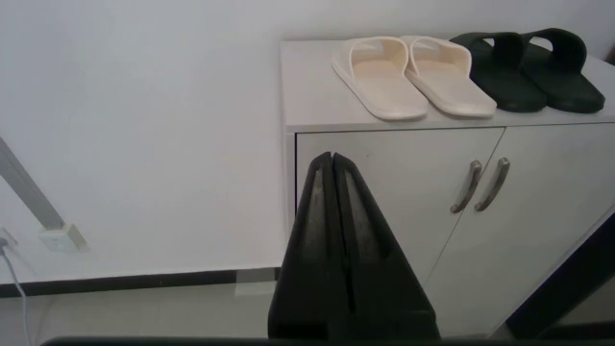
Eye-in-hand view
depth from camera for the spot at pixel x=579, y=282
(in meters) 0.591 meters, roughly.
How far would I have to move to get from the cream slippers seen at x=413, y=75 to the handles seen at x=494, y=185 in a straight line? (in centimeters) About 15.5 centimeters apart.
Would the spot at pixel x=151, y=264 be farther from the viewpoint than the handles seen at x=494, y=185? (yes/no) Yes.
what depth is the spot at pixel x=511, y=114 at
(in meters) Roughly 0.317 meters from the viewpoint.
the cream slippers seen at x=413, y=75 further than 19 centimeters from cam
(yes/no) Yes.
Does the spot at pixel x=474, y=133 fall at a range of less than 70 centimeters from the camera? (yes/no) Yes.
